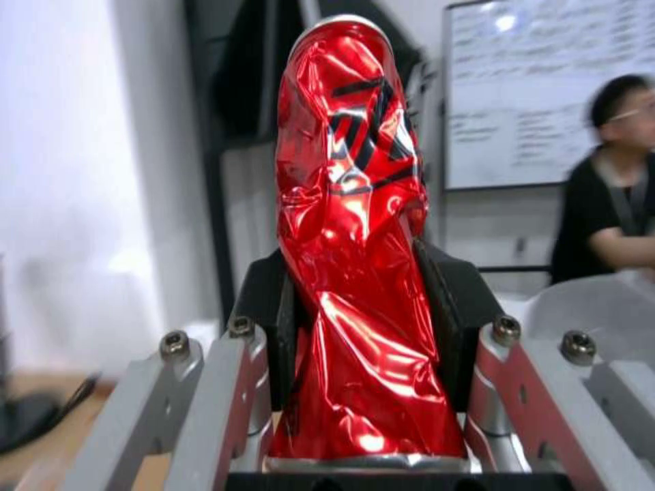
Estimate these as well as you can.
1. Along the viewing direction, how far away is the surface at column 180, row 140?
~80.6 cm
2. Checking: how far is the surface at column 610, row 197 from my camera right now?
~138.8 cm
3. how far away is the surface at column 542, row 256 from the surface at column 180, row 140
~265.8 cm
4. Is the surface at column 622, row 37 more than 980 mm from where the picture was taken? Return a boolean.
True
